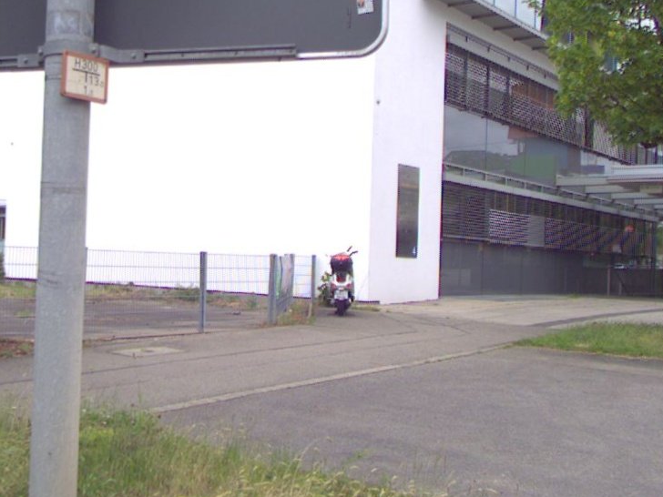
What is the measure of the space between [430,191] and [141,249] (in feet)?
25.0

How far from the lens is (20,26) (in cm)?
426

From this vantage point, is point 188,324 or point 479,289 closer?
point 188,324

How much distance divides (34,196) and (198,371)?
19.3 metres

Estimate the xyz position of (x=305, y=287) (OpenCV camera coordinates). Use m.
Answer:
(-0.62, 0.83, 20.61)

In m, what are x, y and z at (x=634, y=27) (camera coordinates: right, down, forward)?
(4.14, -2.99, 13.81)

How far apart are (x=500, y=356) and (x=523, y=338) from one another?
2.02 metres

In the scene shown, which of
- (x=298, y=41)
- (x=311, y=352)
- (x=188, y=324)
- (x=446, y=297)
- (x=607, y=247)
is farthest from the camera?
(x=607, y=247)

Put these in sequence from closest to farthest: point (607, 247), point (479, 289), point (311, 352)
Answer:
1. point (311, 352)
2. point (479, 289)
3. point (607, 247)

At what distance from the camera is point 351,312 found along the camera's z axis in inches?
658

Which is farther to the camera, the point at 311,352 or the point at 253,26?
the point at 311,352

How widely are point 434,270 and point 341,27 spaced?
1824cm

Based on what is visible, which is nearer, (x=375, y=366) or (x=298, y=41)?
(x=298, y=41)

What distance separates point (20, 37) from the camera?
13.9ft

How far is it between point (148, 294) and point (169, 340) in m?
11.3

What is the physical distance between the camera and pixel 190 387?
832 cm

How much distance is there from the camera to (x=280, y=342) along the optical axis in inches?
472

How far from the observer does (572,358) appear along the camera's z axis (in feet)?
40.2

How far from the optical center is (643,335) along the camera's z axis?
14.8m

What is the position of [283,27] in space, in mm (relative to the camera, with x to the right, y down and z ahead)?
(-221, -955, 4094)

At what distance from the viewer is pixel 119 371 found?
8.94m

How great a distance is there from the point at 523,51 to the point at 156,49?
23.5m

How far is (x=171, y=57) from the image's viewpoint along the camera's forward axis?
4083 millimetres
